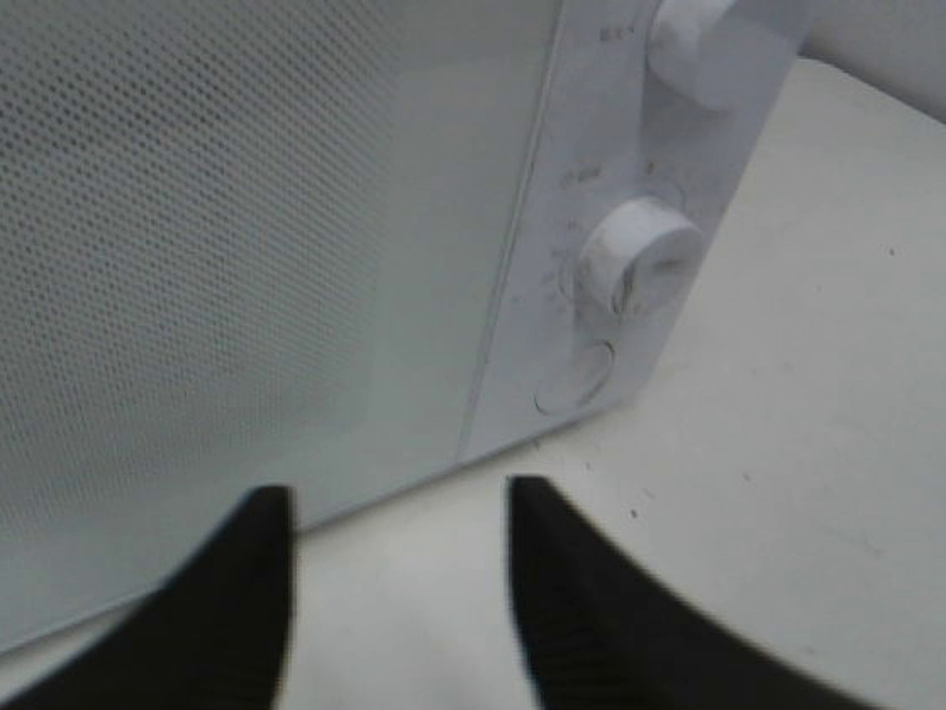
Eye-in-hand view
If the gripper moves 20 centimeters in the direction it points, is it still short of the microwave oven seen at [197, 249], or not? (Y/N)
N
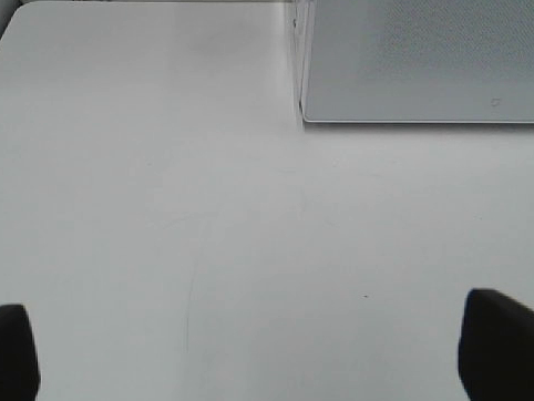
If the gripper moves 100 centimeters in the direction it points, is it still short of the microwave oven seen at [493, 52], or not? (Y/N)
N
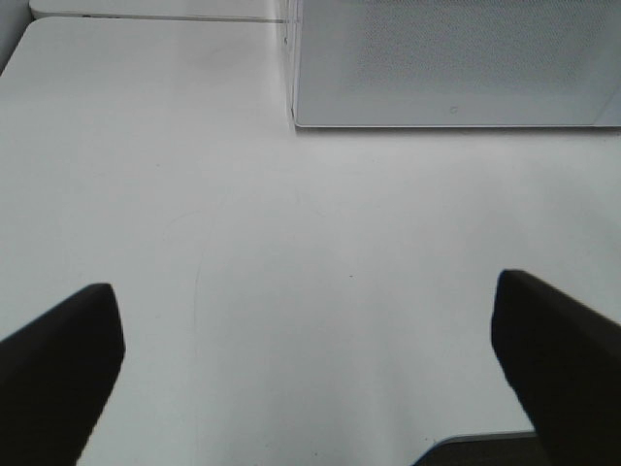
If the gripper moves 16 centimeters in the direction it points, is it still short of the microwave oven seen at [372, 62], or not? (Y/N)
Y
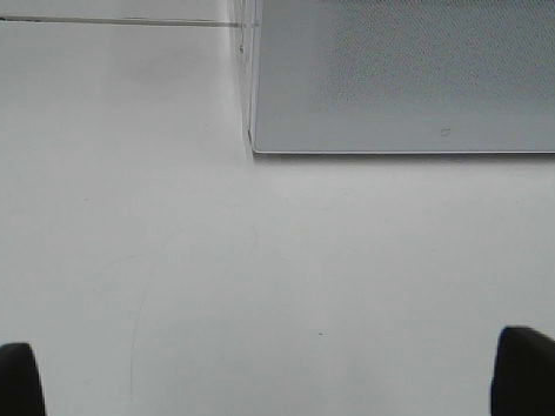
If the gripper moves 74 centimeters in the direction it points, is it still short of the microwave oven seen at [346, 75], or not? (Y/N)
N
